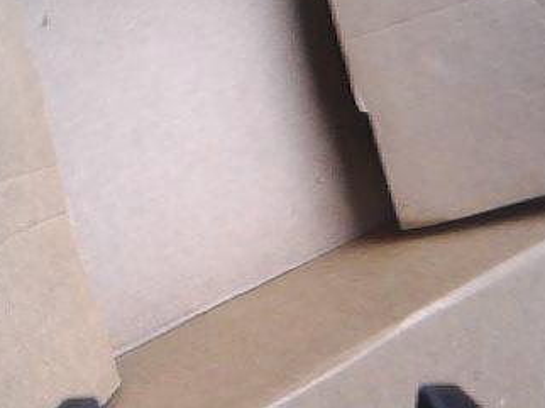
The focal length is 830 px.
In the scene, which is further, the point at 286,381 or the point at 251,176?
the point at 251,176

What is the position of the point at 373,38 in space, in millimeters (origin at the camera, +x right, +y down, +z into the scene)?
(45, -74, 380)

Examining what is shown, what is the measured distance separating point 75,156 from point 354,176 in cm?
14.5

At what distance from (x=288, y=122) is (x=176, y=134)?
60 mm

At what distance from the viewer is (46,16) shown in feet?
1.099

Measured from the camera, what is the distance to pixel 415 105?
1.247 feet

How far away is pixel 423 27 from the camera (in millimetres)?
371

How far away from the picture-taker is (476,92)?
370mm

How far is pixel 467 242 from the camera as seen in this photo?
36.4cm

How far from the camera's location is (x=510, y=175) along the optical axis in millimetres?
372

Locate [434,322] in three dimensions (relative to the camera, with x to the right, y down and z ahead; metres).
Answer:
(0.060, 0.044, 0.309)

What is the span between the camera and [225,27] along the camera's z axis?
381 millimetres

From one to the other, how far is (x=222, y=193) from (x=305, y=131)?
2.21 inches

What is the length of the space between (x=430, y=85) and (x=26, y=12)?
0.174 meters

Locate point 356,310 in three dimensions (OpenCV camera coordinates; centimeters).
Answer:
(3.2, 4.1, 32.2)

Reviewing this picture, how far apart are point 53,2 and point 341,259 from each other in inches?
6.60

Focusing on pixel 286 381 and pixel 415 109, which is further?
pixel 415 109

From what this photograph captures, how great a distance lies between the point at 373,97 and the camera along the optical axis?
1.266 ft

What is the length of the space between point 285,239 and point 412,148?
0.072 metres

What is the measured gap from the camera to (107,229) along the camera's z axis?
1.130 ft
